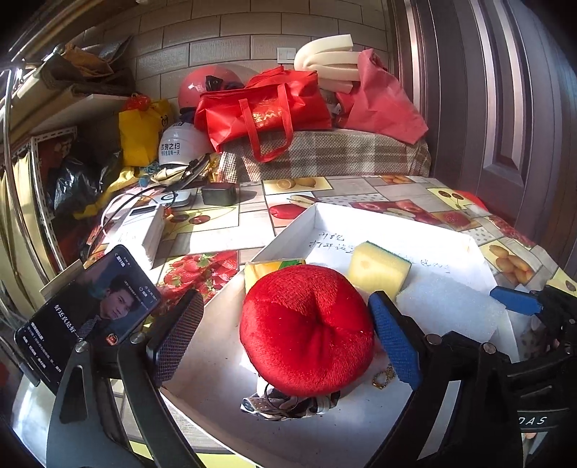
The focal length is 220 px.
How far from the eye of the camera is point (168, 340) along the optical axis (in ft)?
0.23

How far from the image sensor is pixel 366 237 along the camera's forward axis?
0.31m

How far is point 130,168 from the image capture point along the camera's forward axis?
0.65m

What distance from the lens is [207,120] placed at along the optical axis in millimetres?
574

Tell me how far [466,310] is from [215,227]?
376 millimetres

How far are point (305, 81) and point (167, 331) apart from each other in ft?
2.29

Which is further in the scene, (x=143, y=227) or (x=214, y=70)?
(x=214, y=70)

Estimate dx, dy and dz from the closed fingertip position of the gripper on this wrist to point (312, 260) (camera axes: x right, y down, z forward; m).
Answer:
(0.033, -0.005, 0.137)

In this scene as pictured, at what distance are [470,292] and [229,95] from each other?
2.359 feet

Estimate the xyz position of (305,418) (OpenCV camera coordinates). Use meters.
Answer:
(0.013, 0.120, 0.110)

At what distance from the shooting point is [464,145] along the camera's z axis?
0.64 m

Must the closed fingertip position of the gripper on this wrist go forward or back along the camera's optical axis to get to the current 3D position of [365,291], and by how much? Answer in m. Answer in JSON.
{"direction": "forward", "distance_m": 0.078}

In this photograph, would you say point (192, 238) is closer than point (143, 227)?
No

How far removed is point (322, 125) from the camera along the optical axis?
64.1 centimetres

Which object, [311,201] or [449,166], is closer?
[311,201]

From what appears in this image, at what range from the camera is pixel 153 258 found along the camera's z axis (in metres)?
0.27

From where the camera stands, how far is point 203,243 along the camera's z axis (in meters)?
0.31

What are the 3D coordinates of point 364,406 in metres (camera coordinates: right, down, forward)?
(0.054, 0.118, 0.113)

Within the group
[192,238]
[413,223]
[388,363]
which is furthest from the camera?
[192,238]

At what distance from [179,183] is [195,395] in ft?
2.11

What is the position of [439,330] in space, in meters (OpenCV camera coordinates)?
(0.146, 0.090, 0.161)

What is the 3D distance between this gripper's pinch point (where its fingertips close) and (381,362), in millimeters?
101

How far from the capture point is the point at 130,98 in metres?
0.52

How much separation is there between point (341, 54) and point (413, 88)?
348 millimetres

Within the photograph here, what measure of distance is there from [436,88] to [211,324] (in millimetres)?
967

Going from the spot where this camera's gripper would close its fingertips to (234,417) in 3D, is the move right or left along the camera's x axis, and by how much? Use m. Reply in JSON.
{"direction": "left", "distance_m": 0.034}

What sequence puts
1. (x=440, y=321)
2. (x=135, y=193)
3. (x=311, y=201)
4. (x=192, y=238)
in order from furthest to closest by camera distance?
(x=135, y=193) > (x=311, y=201) > (x=192, y=238) > (x=440, y=321)
